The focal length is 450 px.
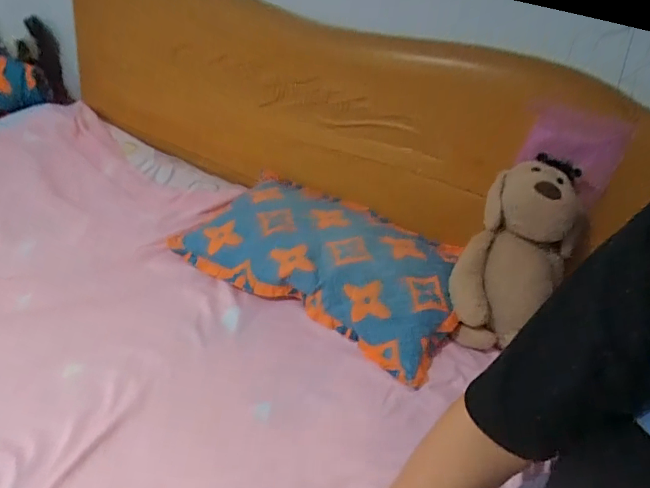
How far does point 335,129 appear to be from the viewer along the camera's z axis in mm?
1266

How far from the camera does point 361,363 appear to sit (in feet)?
3.262

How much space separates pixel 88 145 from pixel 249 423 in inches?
44.18

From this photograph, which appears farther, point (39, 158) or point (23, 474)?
point (39, 158)

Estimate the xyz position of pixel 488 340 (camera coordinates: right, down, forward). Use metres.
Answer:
(0.380, 0.225, 1.047)

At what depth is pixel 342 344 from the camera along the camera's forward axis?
40.21 inches

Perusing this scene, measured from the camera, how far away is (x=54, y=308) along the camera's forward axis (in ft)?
3.080

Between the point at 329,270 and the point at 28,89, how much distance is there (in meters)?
1.467

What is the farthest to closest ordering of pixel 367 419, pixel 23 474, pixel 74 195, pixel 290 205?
1. pixel 74 195
2. pixel 290 205
3. pixel 367 419
4. pixel 23 474

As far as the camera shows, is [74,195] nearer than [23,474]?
No

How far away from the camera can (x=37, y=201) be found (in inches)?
49.11

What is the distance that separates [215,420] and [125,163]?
3.151ft

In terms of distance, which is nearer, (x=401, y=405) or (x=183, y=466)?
(x=183, y=466)

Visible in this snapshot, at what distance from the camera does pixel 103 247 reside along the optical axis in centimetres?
113.3

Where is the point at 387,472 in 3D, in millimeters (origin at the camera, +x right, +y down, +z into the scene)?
(107, 393, 773)

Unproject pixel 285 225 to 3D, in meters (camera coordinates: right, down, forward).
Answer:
(-0.100, -0.048, 1.132)

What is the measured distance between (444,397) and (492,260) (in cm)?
33.4

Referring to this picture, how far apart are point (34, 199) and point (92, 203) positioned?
0.144 meters

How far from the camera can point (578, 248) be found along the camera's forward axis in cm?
105.2

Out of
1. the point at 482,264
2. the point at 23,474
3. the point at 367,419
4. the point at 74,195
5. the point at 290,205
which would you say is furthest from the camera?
the point at 74,195

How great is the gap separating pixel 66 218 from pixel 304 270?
0.711 m

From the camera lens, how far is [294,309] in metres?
1.083

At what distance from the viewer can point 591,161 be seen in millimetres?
1041
